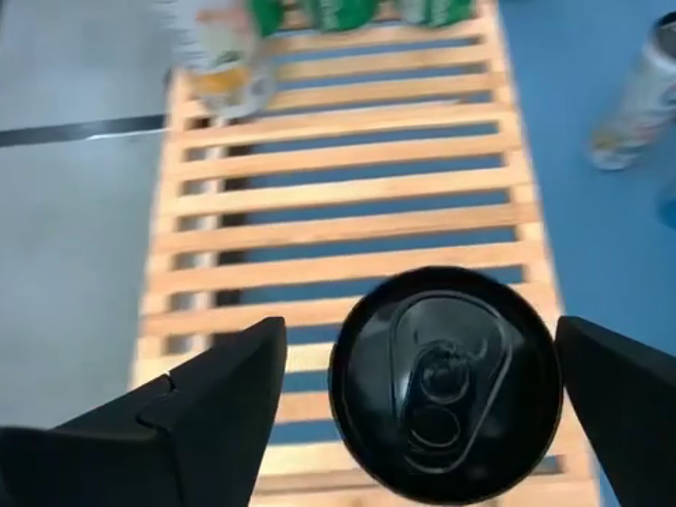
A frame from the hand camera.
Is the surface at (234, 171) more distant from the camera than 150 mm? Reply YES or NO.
YES
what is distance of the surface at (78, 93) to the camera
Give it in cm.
roughly 161.6 cm
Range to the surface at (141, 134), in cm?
roughly 152.1 cm
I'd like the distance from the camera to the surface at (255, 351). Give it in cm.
roughly 8.7 cm
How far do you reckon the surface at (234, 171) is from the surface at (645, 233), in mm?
roughly 393 mm
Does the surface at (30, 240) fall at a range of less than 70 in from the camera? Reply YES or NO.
YES
